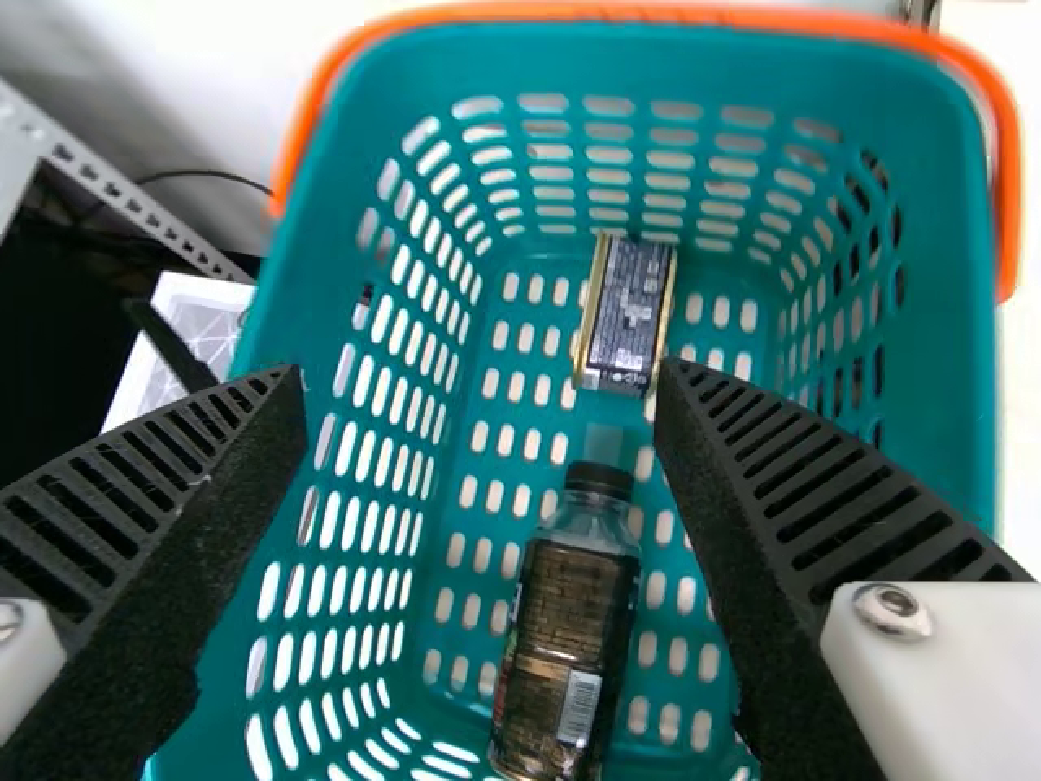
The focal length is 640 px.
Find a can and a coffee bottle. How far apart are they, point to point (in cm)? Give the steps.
Can: at (627, 313), depth ≈ 38.5 cm
Coffee bottle: at (570, 627), depth ≈ 32.7 cm
Offset in the image plane ≈ 17.3 cm
Depth offset = 38.5 - 32.7 = 5.8 cm
Straight-line distance = √(offset in the image plane² + depth offset²) = √(17.3² + 5.8²) = 18.2 cm
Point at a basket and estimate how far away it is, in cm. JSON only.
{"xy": [365, 650], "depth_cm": 35.2}
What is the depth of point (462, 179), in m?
0.36
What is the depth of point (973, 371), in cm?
19.7
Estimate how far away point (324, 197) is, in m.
0.27
